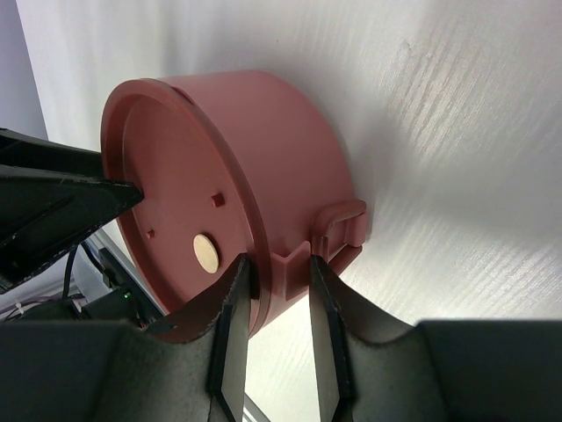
Assess if the spot at (306, 170) is at a larger distance from the camera than the spot at (250, 33). -> nope
Assess if the spot at (511, 149) is at a larger distance from the camera than the spot at (150, 198). -> nope
Assess if the spot at (194, 101) is at a larger distance from the camera than the spot at (182, 195). -> nope
Guess how far the spot at (140, 32) is from the lens. Measure in centimetres. Tell me briefly. -> Depth: 26.1 centimetres.
Estimate the real-world distance between the spot at (306, 170) and the spot at (511, 149). Measure in centimetres. Tell me briefly. -> Roughly 7.8 centimetres.
